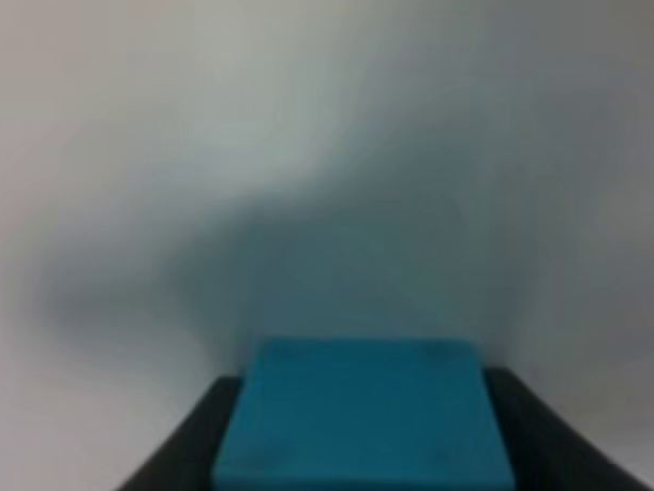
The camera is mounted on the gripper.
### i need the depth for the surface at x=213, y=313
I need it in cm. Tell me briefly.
The distance between the lens and the surface at x=213, y=313 is 12.4cm.

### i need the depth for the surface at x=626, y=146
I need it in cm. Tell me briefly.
The distance between the lens and the surface at x=626, y=146 is 10.6cm.

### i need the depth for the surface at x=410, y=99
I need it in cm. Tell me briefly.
The distance between the lens and the surface at x=410, y=99 is 10.5cm.

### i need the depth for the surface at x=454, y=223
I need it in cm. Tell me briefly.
The distance between the lens and the surface at x=454, y=223 is 11.3cm.

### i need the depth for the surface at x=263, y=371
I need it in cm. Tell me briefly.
The distance between the lens and the surface at x=263, y=371 is 12.5cm.

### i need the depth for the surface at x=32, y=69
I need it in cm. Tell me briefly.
The distance between the lens and the surface at x=32, y=69 is 10.7cm.

